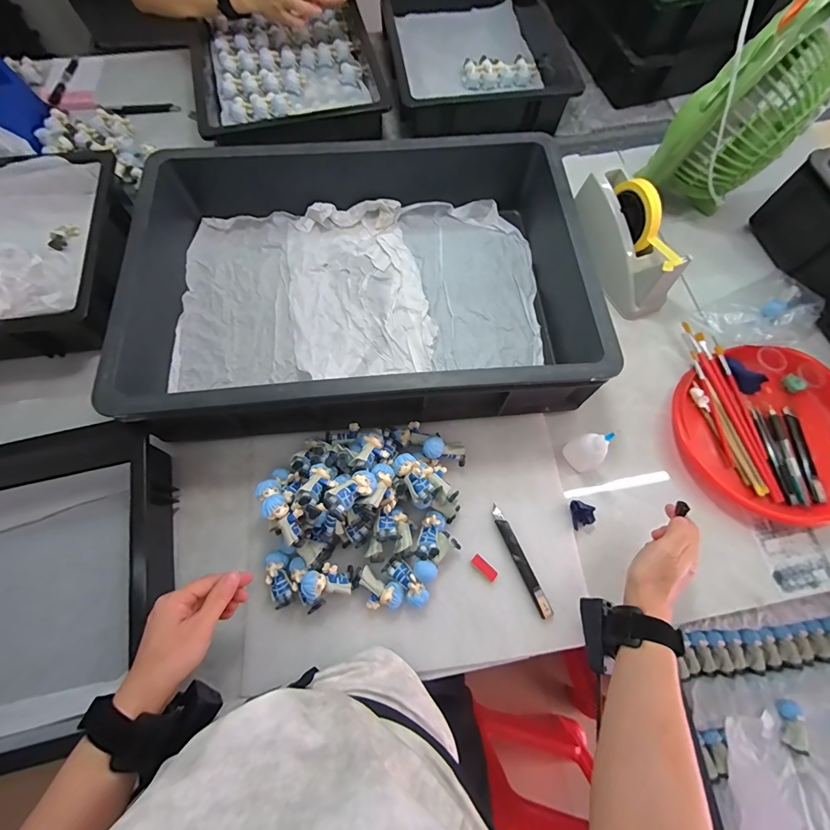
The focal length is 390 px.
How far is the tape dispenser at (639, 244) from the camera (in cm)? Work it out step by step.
Edge pixels: (591, 173), (653, 313)
Physical size across the line of sight ~ 23.3 cm
Size in the image = sqrt((653 - 591)**2 + (313 - 173)**2) = 153 px
Distance = focal length * physical size / size in the image = 390 * 23.3 / 153 = 59.4 cm
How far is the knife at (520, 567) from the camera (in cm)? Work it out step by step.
Edge pixels: (493, 506), (549, 619)
Physical size across the line of sight ~ 15.4 cm
Size in the image = sqrt((549 - 493)**2 + (619 - 506)**2) = 126 px
Distance = focal length * physical size / size in the image = 390 * 15.4 / 126 = 47.7 cm
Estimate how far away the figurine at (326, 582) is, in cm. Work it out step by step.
Edge pixels: (299, 584), (350, 576)
Physical size across the line of sight ~ 6.0 cm
Size in the image = sqrt((350 - 299)**2 + (584 - 576)**2) = 52 px
Distance = focal length * physical size / size in the image = 390 * 6.0 / 52 = 45.0 cm
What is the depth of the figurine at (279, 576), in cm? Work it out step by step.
Edge pixels: (275, 550), (282, 607)
Physical size across the line of sight ~ 6.7 cm
Size in the image = sqrt((282 - 275)**2 + (607 - 550)**2) = 57 px
Distance = focal length * physical size / size in the image = 390 * 6.7 / 57 = 45.8 cm
